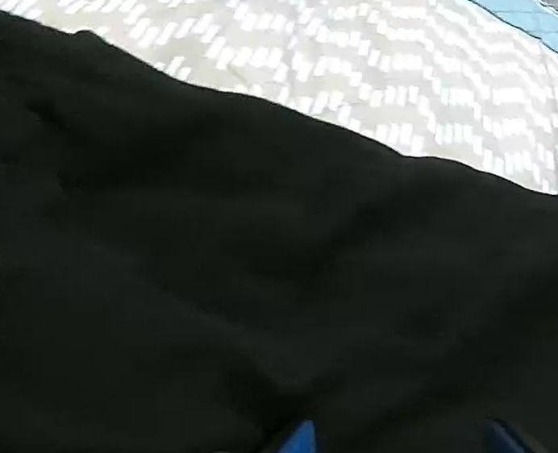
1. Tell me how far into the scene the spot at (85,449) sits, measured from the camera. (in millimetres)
I'd estimate 126 mm.
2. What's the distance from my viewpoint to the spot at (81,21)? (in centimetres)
That's 25.9 cm.
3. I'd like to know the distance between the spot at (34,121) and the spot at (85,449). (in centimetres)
Around 10.6 cm, point to point.
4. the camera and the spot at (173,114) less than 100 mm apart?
Nope
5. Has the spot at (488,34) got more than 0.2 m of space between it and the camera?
Yep
